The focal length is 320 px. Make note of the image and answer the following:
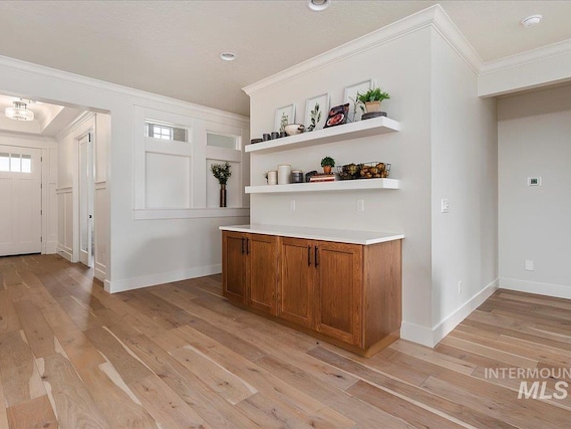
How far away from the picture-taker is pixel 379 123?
2.54 meters

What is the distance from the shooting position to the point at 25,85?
3.45 m

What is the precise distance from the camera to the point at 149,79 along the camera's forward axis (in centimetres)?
394

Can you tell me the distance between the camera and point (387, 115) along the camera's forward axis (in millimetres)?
2798

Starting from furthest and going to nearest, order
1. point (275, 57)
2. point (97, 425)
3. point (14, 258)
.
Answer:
point (14, 258), point (275, 57), point (97, 425)

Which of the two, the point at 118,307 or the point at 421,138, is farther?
the point at 118,307

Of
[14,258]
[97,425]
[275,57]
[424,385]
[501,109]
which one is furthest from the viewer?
[14,258]

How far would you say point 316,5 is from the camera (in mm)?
2425

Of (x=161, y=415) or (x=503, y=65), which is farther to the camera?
(x=503, y=65)

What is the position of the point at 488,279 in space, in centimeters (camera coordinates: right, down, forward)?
(242, 78, 380)

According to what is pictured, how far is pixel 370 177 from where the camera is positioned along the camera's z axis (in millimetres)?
2698

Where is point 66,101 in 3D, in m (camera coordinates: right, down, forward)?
(-2.58, -1.32, 3.77)

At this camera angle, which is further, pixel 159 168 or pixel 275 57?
pixel 159 168

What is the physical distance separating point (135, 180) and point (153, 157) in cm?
43

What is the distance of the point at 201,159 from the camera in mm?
5046

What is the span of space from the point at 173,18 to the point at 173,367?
8.84ft

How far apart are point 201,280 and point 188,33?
3.26 meters

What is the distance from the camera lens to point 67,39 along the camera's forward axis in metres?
2.94

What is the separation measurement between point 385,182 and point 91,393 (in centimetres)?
249

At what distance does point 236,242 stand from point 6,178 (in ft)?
20.7

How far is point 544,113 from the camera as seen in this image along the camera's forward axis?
12.4ft

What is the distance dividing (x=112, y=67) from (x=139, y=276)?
2636 mm

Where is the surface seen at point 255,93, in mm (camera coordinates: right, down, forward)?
(-385, -1543, 4092)
